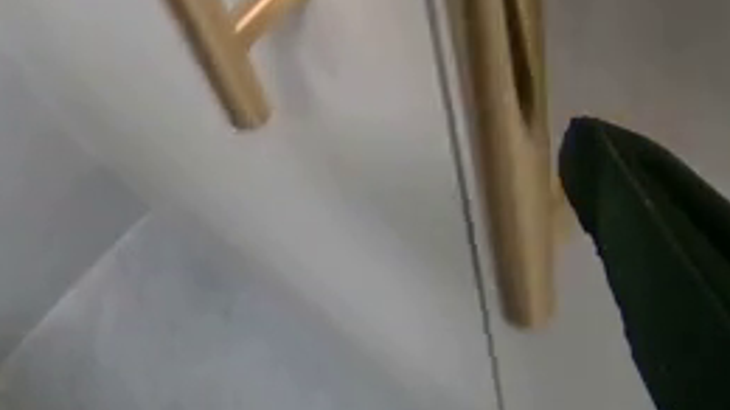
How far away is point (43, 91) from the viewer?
676mm

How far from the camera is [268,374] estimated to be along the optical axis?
2.572 feet

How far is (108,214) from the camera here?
81.5cm

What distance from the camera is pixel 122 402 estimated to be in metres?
0.802

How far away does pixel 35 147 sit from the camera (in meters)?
0.708

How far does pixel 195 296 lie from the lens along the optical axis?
828mm

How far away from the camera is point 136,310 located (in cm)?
83.4
